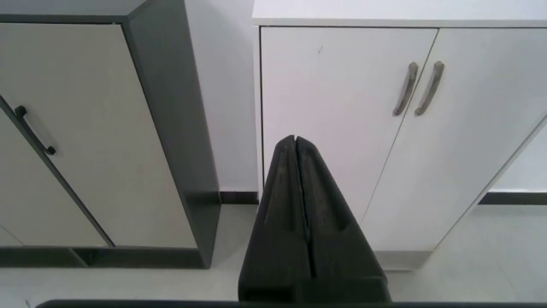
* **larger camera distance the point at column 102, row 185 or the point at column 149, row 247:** The point at column 149, row 247
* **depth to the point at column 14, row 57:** 417 millimetres
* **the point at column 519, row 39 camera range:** 386 millimetres
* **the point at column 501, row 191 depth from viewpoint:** 1022 millimetres
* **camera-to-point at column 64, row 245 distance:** 785 millimetres
